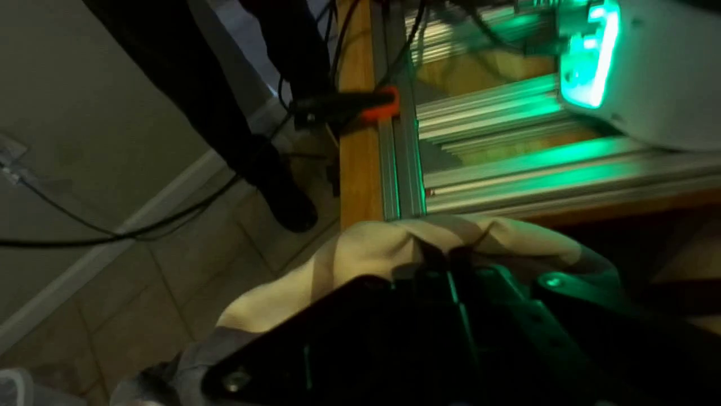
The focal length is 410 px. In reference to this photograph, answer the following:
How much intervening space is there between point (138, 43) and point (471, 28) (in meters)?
0.637

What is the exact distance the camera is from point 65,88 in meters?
1.072

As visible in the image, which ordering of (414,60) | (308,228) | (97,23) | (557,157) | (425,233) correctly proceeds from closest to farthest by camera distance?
(425,233)
(557,157)
(414,60)
(97,23)
(308,228)

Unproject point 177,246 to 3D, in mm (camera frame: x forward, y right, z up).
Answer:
(1471, -662, -148)

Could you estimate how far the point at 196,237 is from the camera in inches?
57.52

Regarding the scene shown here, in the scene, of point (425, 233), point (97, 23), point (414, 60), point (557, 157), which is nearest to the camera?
point (425, 233)

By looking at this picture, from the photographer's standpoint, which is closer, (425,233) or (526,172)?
(425,233)

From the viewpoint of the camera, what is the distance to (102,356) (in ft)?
4.434

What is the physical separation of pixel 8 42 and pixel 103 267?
0.838m

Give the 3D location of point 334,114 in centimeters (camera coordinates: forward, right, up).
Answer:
(39.6, -2.7, 8.6)

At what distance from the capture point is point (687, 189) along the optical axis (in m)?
0.322

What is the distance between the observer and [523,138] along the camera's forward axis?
1.205 ft

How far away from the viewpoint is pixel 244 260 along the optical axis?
4.433 ft

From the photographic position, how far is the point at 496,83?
0.396 metres

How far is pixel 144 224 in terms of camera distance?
58.54 inches

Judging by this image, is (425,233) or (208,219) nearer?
(425,233)

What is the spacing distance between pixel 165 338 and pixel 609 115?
1377 millimetres

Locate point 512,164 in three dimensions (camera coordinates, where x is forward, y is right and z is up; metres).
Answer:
(0.347, 0.126, 0.034)

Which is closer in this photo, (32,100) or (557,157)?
(557,157)

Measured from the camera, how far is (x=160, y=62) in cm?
80.5

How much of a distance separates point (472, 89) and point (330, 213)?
954 mm

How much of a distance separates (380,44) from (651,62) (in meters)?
0.264

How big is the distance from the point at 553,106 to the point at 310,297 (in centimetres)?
29.2
